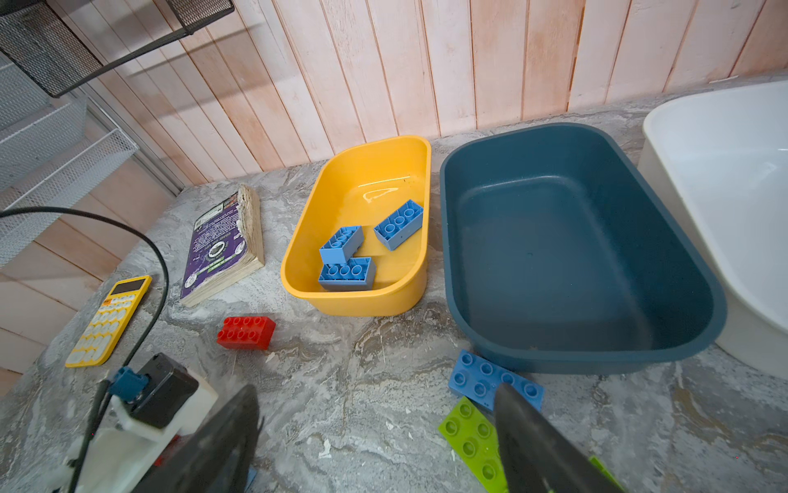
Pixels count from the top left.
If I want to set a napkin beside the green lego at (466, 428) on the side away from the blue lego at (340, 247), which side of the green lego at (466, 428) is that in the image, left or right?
Right.
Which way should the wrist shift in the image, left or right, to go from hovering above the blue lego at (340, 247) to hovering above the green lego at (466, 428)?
Right.
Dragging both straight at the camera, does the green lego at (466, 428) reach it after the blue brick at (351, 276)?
No.
